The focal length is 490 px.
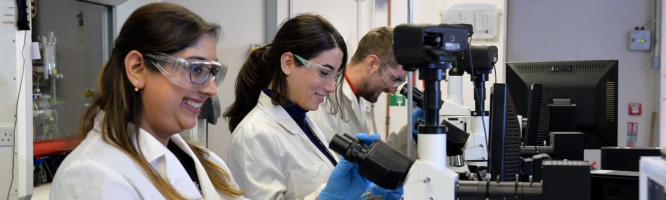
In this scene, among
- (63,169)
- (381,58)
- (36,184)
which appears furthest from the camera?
(36,184)

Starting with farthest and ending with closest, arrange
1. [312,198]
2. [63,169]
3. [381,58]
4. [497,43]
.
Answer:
[497,43] → [381,58] → [312,198] → [63,169]

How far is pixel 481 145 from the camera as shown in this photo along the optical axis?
5.36 ft

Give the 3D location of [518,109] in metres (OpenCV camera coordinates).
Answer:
(0.81, 0.04, 2.13)

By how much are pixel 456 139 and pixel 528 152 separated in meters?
0.23

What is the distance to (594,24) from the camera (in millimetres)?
4566

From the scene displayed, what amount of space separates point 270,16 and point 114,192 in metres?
3.65

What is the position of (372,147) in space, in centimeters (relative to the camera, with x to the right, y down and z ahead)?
(7, 9, 91)

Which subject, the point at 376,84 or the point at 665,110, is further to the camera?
the point at 665,110

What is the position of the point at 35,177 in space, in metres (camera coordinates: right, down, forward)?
(-2.00, 0.52, 3.28)

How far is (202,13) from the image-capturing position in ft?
14.1

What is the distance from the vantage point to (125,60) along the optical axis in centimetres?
103

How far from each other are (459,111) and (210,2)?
301 centimetres

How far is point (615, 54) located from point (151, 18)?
4599mm

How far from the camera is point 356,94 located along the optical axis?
2713mm

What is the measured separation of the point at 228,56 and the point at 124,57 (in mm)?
3435

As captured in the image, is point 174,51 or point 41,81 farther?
point 41,81

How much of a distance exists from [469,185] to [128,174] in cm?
64

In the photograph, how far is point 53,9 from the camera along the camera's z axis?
11.3 feet

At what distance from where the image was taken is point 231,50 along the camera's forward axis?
4430mm

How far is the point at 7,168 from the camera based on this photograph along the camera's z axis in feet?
8.89

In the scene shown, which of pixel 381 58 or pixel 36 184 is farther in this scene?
pixel 36 184

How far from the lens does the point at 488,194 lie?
0.83 m
